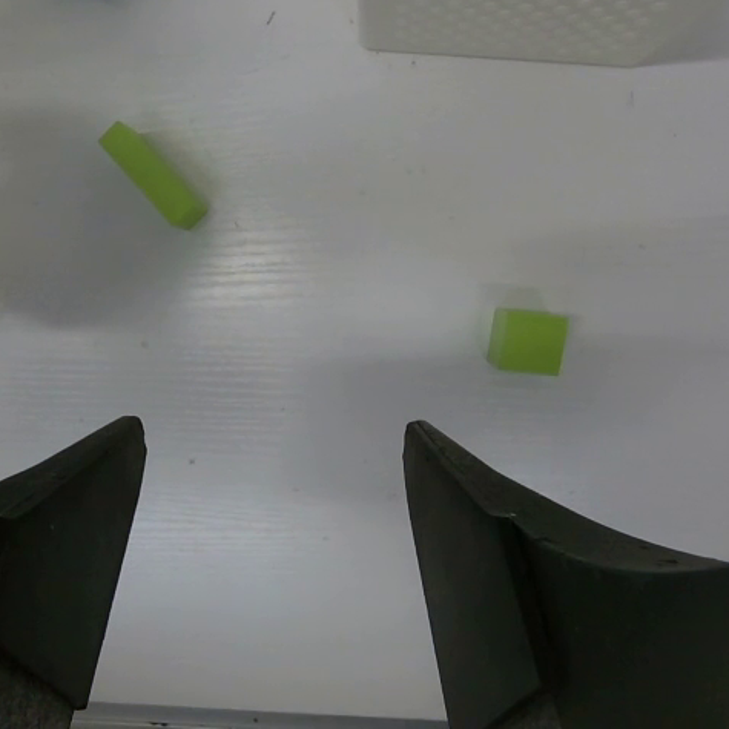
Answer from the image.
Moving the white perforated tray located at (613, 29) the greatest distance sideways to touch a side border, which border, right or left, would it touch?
left

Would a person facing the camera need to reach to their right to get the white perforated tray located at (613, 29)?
no

